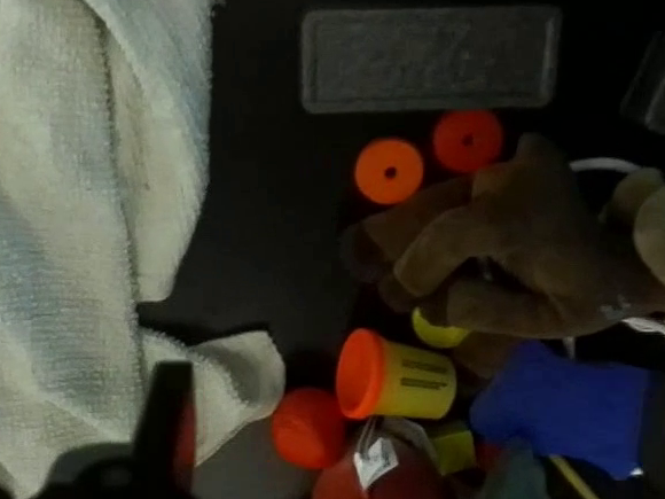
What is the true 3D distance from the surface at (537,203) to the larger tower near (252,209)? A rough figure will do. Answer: I can't spot any larger tower.
depth from camera for the brown plush toy near (556,259)
A rough figure will do. Answer: About 40 cm.
